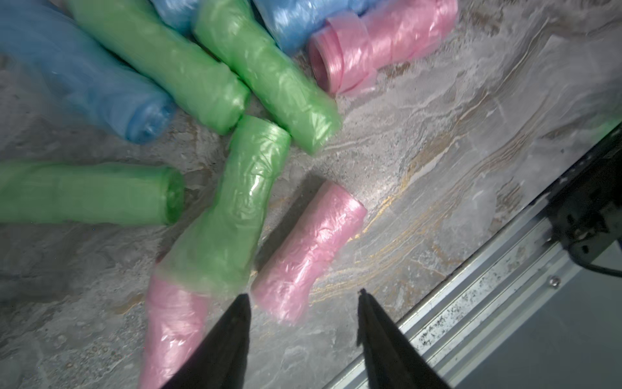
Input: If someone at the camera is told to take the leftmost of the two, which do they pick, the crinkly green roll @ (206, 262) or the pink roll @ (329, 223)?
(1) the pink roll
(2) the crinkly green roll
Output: (2) the crinkly green roll
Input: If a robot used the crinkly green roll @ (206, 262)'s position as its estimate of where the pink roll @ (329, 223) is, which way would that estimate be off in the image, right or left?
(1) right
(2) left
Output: (2) left
